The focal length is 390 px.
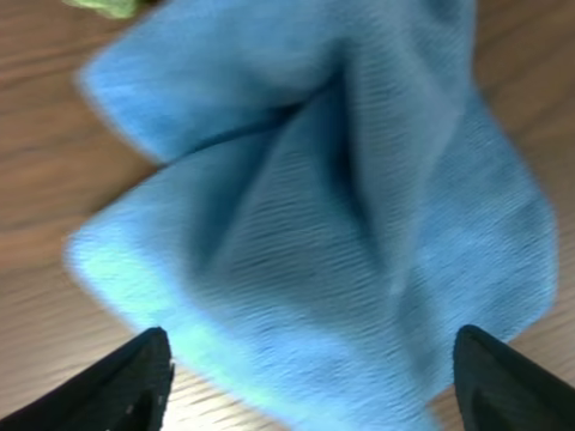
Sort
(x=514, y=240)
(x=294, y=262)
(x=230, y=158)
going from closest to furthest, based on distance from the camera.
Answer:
(x=294, y=262) < (x=230, y=158) < (x=514, y=240)

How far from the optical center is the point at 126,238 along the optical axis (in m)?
0.155

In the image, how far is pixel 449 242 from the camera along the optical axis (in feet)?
0.576

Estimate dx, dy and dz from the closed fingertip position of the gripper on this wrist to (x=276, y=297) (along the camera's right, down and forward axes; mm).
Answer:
(-9, -5, 48)

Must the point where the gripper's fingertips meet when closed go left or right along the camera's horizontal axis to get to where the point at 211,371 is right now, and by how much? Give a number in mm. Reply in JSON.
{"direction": "left", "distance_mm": 36}

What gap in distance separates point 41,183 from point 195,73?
0.082 metres

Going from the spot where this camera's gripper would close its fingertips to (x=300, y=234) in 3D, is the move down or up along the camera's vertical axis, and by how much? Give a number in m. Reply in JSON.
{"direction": "up", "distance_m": 0.028}

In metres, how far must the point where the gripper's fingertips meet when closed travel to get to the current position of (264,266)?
0.048

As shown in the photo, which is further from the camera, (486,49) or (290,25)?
(486,49)

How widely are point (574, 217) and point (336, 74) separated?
140 mm

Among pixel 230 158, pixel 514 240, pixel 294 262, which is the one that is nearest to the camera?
pixel 294 262

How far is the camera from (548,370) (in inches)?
7.37

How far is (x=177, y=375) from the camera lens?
17.4 cm

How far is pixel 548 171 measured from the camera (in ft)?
0.603

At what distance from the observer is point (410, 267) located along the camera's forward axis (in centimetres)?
17.2

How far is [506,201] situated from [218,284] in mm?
137

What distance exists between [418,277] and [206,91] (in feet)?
0.398

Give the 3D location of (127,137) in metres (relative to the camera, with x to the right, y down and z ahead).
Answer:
(-0.069, -0.034, 0.171)

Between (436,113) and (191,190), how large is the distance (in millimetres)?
103

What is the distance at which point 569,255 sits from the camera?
186 mm

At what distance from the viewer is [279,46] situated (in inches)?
5.93

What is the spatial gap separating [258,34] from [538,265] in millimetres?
165

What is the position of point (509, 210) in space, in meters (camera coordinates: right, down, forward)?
(0.106, -0.003, 0.179)

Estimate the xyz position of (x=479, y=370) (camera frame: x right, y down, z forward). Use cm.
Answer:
(4.0, 3.3, 7.9)

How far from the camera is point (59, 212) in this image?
6.69 inches

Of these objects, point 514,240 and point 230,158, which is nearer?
point 230,158
